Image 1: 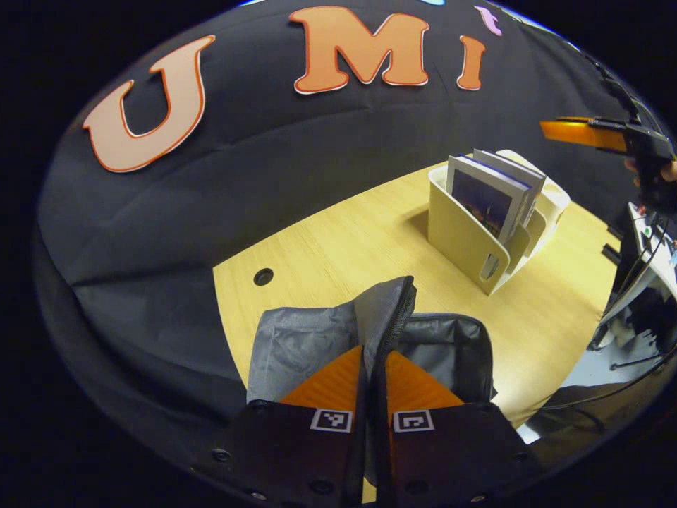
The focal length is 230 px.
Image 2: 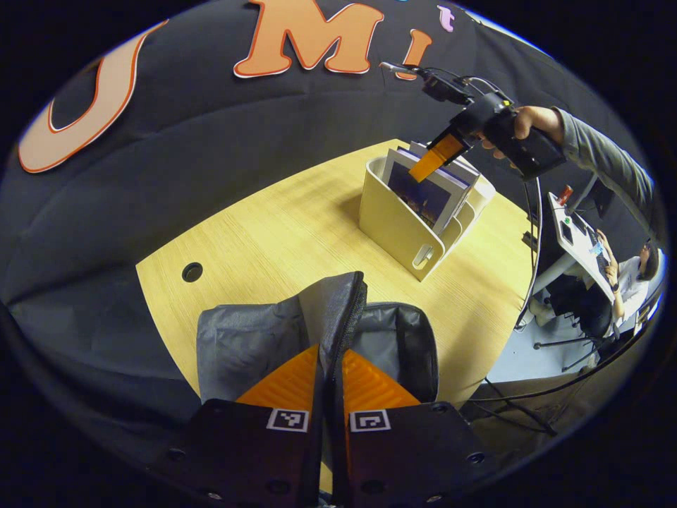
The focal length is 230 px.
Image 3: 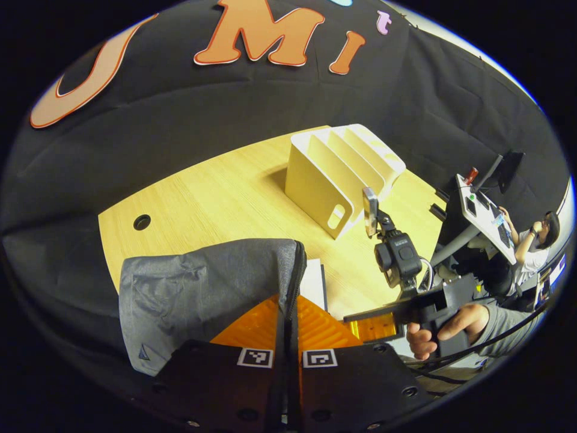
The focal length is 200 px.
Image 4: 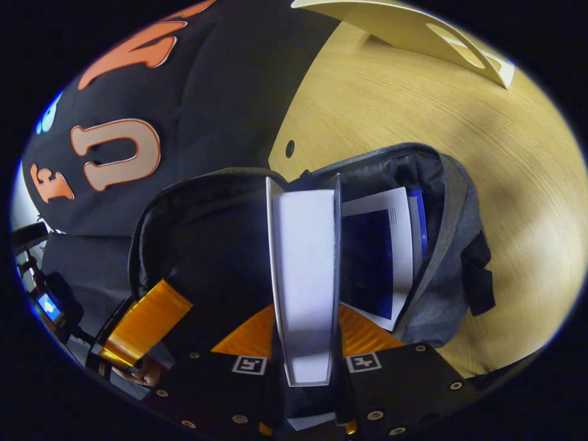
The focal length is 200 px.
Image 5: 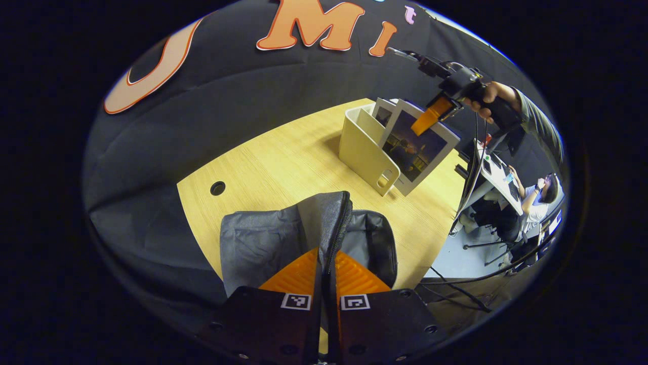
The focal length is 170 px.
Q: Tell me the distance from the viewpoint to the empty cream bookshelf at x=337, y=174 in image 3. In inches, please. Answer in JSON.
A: {"answer_in": 18.1}
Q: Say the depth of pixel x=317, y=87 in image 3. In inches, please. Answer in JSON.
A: {"answer_in": 24.6}
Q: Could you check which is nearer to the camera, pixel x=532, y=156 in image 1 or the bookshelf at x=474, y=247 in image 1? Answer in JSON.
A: {"answer": "bookshelf at x=474, y=247 in image 1"}
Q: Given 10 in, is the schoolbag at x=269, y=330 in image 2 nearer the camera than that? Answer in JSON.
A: {"answer": false}
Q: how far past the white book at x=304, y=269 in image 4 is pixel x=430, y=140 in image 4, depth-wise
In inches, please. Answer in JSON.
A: {"answer_in": 2.3}
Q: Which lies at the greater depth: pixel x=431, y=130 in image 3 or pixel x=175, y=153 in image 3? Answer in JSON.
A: {"answer": "pixel x=431, y=130 in image 3"}
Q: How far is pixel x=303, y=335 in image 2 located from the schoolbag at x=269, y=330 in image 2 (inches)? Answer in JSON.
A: {"answer_in": 2.3}
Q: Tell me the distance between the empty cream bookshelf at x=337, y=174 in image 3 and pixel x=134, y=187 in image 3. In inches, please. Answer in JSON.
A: {"answer_in": 24.1}
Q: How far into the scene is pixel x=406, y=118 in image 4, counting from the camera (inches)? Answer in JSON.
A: {"answer_in": 7.2}
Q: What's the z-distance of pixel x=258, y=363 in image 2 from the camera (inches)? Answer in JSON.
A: {"answer_in": 12.1}
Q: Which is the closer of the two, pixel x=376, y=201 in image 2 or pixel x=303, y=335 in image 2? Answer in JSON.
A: {"answer": "pixel x=303, y=335 in image 2"}
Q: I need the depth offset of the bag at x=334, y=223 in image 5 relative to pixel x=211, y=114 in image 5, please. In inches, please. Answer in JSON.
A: {"answer_in": -8.5}
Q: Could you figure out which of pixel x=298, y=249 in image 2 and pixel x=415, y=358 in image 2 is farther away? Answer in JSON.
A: {"answer": "pixel x=298, y=249 in image 2"}
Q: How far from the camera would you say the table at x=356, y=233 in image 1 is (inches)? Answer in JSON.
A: {"answer_in": 23.5}
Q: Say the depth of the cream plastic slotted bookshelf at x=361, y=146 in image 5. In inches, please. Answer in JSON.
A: {"answer_in": 17.4}
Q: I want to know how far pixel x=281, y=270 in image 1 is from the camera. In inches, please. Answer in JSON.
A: {"answer_in": 21.9}
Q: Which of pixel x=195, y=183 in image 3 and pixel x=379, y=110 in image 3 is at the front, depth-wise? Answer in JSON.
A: {"answer": "pixel x=195, y=183 in image 3"}
